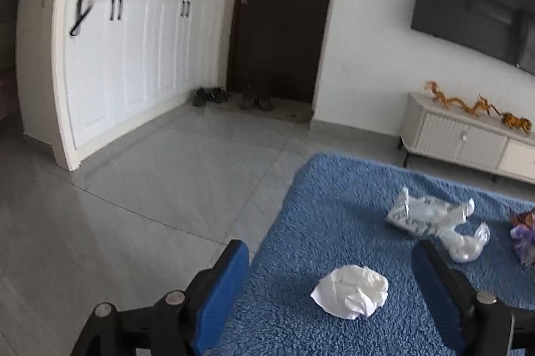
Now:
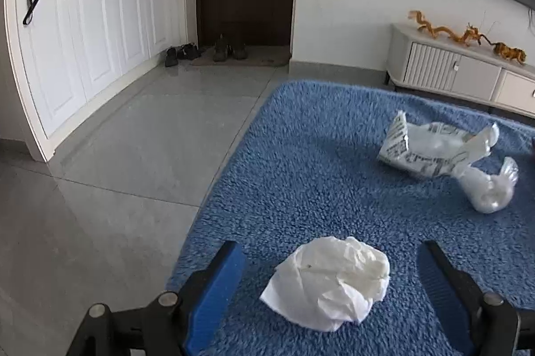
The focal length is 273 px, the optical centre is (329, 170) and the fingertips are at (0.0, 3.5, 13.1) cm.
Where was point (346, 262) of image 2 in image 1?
[363, 280]
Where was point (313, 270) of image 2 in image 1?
[342, 283]
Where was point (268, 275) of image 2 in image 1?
[311, 286]
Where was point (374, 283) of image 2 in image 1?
[378, 293]
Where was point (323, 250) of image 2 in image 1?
[349, 272]
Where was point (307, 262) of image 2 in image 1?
[339, 278]
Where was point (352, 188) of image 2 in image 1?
[367, 239]
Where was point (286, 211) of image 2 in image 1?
[323, 249]
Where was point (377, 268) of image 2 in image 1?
[381, 284]
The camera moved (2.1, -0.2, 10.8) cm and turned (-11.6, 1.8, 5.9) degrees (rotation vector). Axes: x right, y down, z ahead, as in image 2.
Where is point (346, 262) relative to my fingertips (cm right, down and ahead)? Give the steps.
Match in image 1: (363, 280)
Lens distortion: too large to triangulate
Depth by eye: about 13.8 cm
Right of the camera: about 0.9 cm
Down from the camera: about 4.9 cm
Offset = (right, down, depth) - fingertips = (0.9, 4.9, 13.8) - (0.0, 3.5, 13.1) = (0.9, 1.4, 0.7) cm
Would the fingertips close on that exact spot? maybe
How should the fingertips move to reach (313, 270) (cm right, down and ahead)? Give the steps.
Match in image 1: (342, 283)
Lens distortion: too large to triangulate
Depth by eye: about 13.6 cm
Right of the camera: about -0.9 cm
Down from the camera: about 5.2 cm
Offset = (right, down, depth) - fingertips = (-0.9, 5.2, 13.6) - (0.0, 3.5, 13.1) = (-0.9, 1.7, 0.5) cm
Would the fingertips close on that exact spot? no
